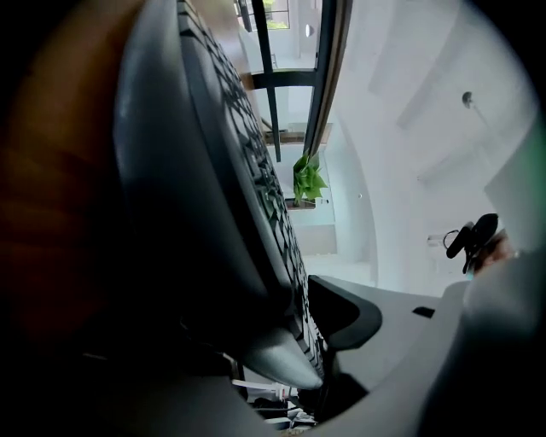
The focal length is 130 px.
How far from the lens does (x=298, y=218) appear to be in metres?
3.580

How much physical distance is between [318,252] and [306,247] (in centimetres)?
35.9

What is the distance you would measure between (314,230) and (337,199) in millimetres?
1159

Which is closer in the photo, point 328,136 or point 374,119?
point 374,119

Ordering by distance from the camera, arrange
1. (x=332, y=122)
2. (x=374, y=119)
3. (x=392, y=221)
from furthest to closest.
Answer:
1. (x=332, y=122)
2. (x=374, y=119)
3. (x=392, y=221)

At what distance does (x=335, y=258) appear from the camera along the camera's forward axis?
3.264 meters

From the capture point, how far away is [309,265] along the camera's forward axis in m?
2.991

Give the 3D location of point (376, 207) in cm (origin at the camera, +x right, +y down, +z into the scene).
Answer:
(163.5, -9.3, 170.1)

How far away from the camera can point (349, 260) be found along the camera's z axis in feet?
9.578

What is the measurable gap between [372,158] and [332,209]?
186.9cm

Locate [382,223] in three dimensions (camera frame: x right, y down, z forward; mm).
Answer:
(1703, 146, 1635)

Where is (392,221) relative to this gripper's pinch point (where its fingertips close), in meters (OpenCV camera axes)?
(1.878, 0.069, 1.494)

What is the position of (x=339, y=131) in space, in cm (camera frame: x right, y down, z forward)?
(172.4, -211.5, 278.6)

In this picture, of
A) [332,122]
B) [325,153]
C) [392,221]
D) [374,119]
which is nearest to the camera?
[392,221]

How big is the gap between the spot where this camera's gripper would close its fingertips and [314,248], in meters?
3.571

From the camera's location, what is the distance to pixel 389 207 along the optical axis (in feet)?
5.423

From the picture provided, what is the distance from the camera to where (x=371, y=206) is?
67.94 inches

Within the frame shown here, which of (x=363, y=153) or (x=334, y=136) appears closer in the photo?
(x=363, y=153)

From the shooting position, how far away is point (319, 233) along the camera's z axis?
344.7cm

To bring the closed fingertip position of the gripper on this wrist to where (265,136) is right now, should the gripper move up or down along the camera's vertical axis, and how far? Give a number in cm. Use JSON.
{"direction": "up", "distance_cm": 156.4}

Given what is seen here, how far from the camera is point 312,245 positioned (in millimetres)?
3394

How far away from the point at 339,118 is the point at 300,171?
9.924 feet

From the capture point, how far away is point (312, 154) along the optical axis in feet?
2.346

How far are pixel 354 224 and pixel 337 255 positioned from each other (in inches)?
40.69

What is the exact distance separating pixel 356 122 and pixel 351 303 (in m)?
3.290

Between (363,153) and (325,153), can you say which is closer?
(363,153)
